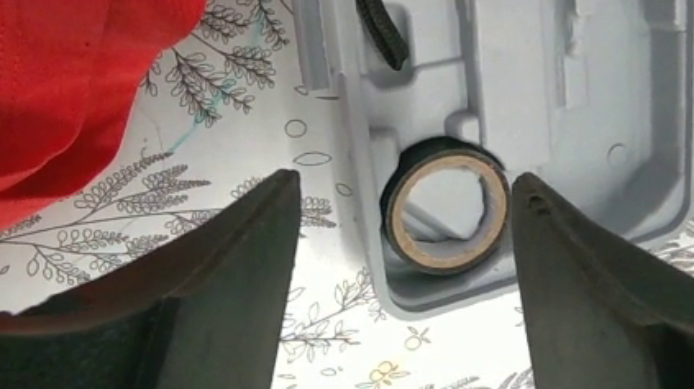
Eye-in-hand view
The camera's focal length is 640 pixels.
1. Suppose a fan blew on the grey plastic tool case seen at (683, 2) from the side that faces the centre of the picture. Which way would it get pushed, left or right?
Right.
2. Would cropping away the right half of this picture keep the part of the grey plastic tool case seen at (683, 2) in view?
No.
